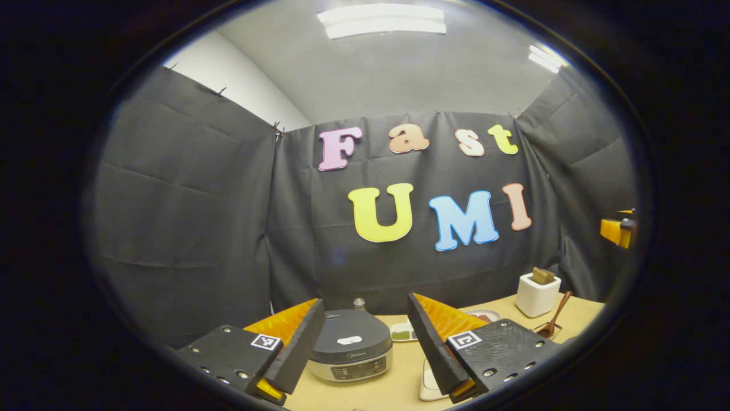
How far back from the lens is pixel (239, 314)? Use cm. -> 61.6 cm
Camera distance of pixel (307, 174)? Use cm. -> 111.7 cm
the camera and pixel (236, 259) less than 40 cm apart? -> no
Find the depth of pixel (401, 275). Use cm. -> 87.7 cm
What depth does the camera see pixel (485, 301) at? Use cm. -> 74.1 cm
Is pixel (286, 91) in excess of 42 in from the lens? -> yes
